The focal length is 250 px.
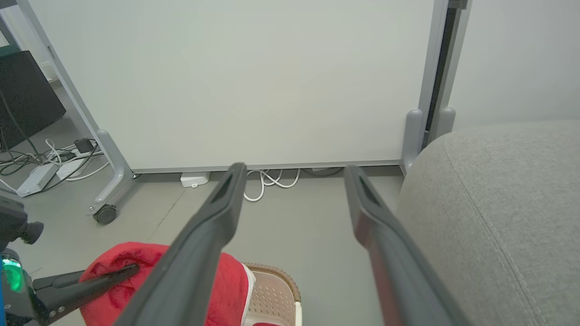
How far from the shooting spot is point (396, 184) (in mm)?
758

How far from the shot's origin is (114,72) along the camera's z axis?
668 millimetres

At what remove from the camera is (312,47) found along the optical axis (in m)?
0.57

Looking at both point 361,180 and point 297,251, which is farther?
point 297,251

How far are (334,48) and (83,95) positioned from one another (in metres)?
0.74

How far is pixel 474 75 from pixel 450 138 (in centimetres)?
33.4

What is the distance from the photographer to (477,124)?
2.073 ft

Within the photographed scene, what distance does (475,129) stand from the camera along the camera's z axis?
1.156 ft

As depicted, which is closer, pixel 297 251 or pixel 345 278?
pixel 345 278

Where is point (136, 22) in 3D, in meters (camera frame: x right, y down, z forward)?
(-0.369, -0.337, 0.583)

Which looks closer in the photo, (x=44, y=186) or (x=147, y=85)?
(x=147, y=85)

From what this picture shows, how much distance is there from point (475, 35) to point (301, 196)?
0.60 m

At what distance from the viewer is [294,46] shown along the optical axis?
0.57m

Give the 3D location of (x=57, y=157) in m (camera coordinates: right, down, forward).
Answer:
(-1.090, -0.023, 1.142)

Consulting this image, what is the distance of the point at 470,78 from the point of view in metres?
0.56

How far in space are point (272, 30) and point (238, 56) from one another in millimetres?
105

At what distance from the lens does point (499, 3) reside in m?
0.46

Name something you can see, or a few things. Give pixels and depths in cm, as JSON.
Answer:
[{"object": "wheeled panel leg", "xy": [106, 214], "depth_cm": 77.7}]
